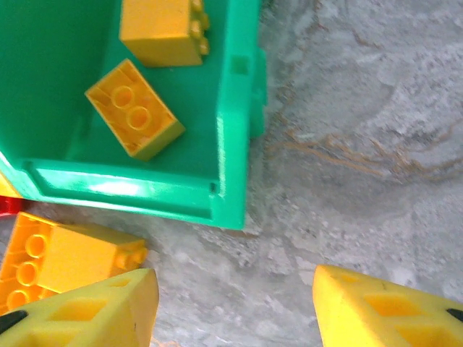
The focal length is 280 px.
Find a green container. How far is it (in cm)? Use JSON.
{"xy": [52, 111], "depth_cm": 15.1}
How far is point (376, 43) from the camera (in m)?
0.163
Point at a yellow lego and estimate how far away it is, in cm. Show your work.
Pixel: (163, 32)
Edge pixels: (120, 33), (203, 33)
Apparent span = 203 − 120 = 83 px
Real span ≈ 4.5 cm
Depth = focal length × real span / apparent span = 280 × 4.5 / 83 = 15.2 cm
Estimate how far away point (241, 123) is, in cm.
9.2
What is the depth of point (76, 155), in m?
0.171
